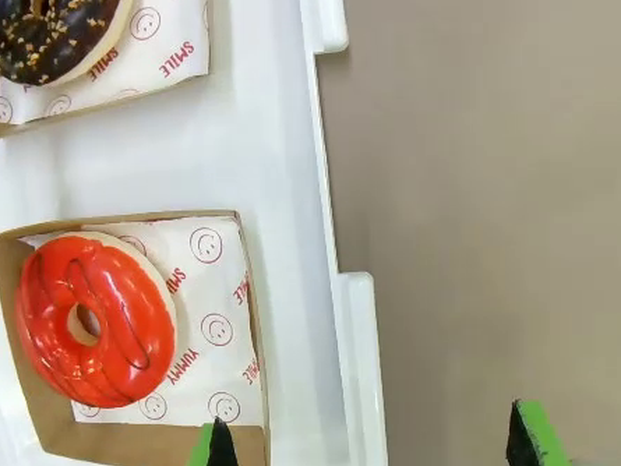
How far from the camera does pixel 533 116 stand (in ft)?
0.78

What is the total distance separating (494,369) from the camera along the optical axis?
250 mm

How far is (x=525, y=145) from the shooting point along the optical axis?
23.8 cm

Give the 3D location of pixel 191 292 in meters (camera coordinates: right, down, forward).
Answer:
(-0.055, 0.027, 0.228)

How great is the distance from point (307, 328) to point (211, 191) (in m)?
0.08

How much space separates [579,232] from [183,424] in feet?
0.75

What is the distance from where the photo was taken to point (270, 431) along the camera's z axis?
0.24m

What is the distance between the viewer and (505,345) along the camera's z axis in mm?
248

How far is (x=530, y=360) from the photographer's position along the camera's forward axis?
0.821 ft

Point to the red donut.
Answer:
(94, 322)

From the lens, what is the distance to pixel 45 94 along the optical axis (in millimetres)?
213

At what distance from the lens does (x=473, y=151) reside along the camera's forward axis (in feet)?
0.78

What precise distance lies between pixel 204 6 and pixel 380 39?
8.3cm

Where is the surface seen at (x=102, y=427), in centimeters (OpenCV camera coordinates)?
(-10.9, 9.9, 23.5)

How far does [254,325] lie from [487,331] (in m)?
0.12
